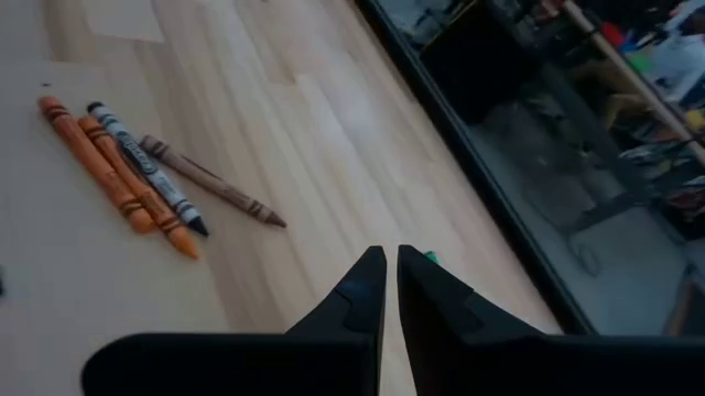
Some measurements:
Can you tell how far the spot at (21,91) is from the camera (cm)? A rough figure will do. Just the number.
17
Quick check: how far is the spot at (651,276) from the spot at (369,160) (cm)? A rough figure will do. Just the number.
307
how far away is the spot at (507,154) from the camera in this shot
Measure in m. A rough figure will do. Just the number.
2.36
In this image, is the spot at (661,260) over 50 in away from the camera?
Yep.
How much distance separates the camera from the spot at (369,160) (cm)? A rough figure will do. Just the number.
30
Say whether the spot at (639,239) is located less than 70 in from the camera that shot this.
Nope.
